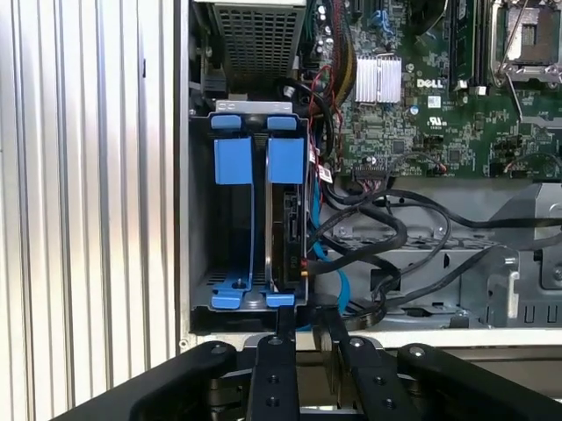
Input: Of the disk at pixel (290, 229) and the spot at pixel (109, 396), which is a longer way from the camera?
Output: The disk at pixel (290, 229)
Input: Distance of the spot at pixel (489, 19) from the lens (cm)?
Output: 33.7 centimetres
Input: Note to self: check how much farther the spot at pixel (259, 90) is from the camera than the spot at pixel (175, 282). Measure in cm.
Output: 14.0 centimetres
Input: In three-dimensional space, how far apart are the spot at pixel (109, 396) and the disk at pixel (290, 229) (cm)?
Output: 13.3 centimetres
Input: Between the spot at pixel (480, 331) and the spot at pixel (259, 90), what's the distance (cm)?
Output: 26.6 centimetres
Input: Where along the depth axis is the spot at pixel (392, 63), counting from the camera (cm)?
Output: 33.5 centimetres
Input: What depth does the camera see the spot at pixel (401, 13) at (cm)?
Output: 33.9 centimetres
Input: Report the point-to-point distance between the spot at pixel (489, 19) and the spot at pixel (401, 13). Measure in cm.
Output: 8.6 centimetres
